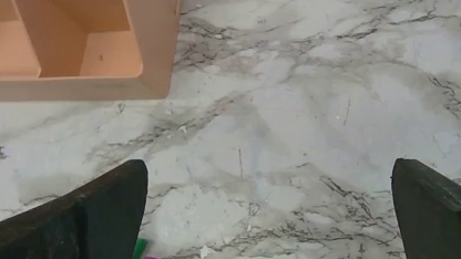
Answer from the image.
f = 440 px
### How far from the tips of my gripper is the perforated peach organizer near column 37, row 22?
25.3 cm.

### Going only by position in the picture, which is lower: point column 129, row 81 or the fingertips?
The fingertips.

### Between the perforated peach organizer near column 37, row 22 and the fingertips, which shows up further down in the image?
The fingertips.

